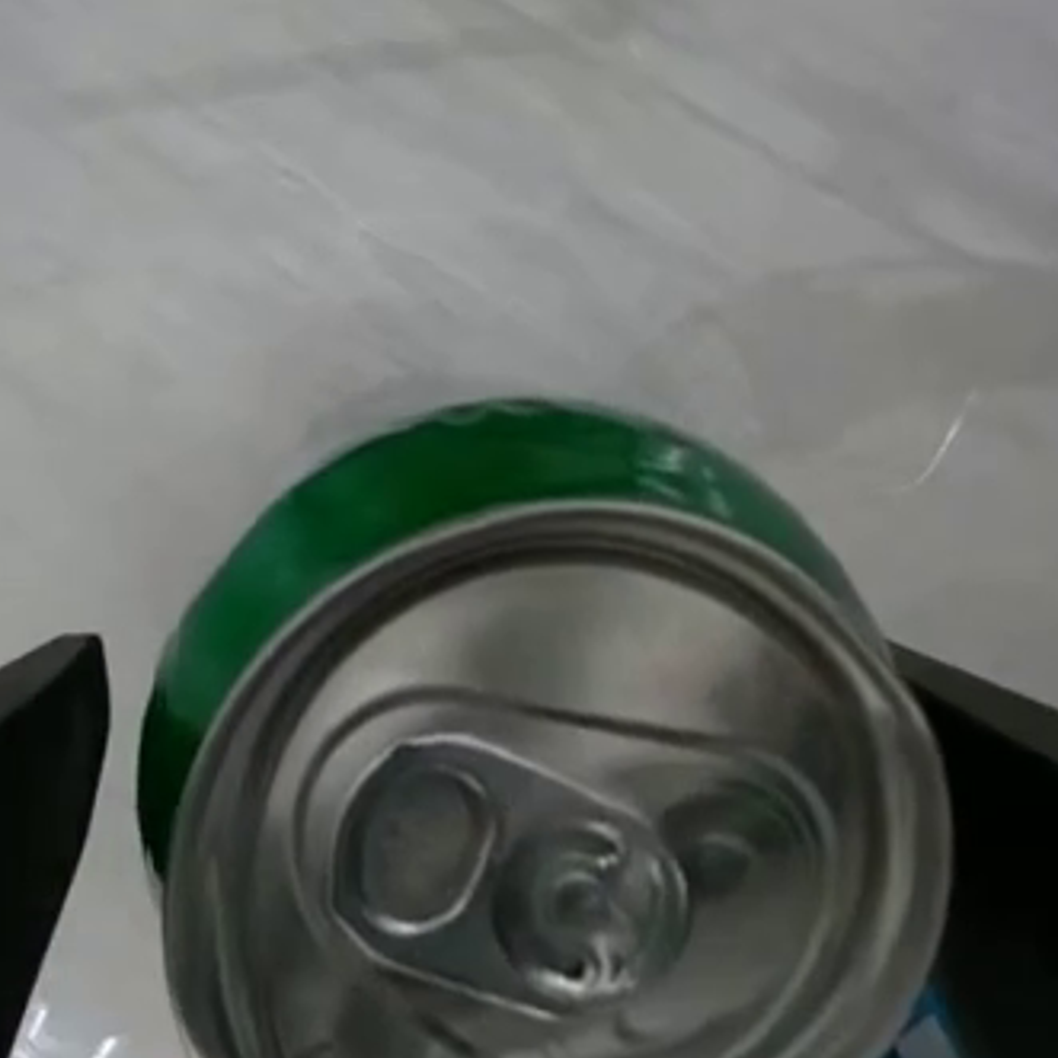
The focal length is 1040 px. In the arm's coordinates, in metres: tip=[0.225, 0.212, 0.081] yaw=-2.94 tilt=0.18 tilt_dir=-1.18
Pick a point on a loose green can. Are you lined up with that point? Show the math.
Loose green can: pixel (551, 784)
Where the gripper would land: (483, 690)
Gap right in the picture ≈ 0.004 m
Gap up in the picture ≈ 0.003 m
Picture right, in the arm's axes = (cos(yaw), sin(yaw)) = (cos(-2.94), sin(-2.94)) = (-0.980, -0.200)
Picture up, in the arm's axes = (-sin(yaw), cos(yaw)) = (0.200, -0.980)
Move = gap right * picture right + gap up * picture up = 0.004 * (-0.980, -0.200) + 0.003 * (0.200, -0.980) = (-0.003, -0.004) m
Target = tip + move = (0.225, 0.212) + (-0.003, -0.004) = (0.222, 0.208) m
Length of the move = sqrt((-0.003)^2 + (-0.004)^2) = 0.005 m
Lined up (within 0.02 m)? 0.005 < 0.02, so yes
